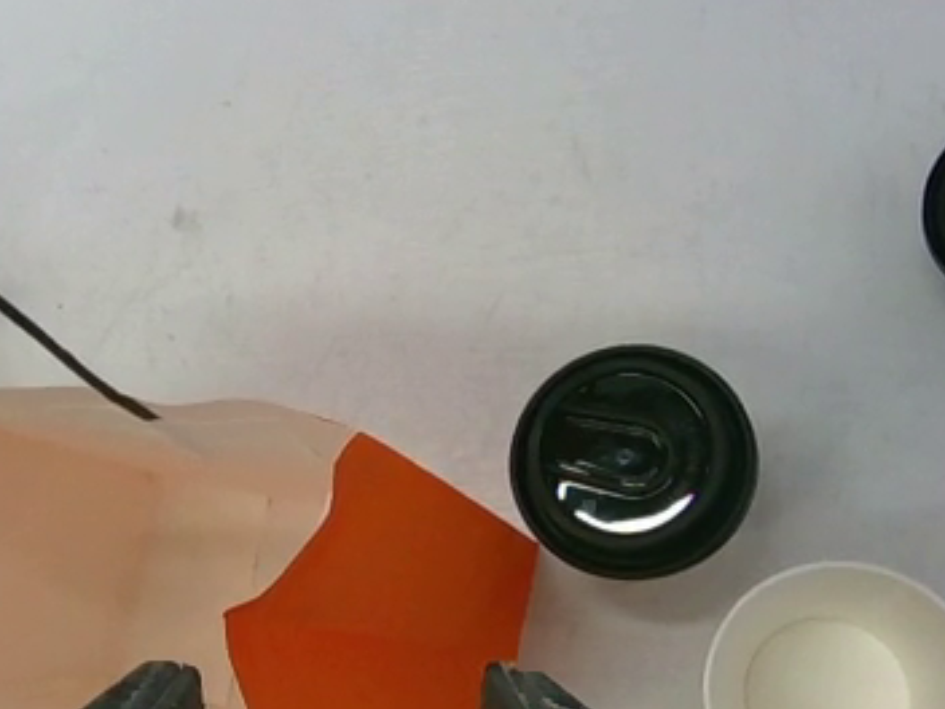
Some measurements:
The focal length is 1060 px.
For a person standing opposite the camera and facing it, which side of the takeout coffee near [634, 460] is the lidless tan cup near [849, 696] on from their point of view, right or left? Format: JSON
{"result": "left"}
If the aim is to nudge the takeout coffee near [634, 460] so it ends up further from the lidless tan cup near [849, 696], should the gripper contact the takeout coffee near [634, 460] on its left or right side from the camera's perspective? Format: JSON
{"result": "right"}
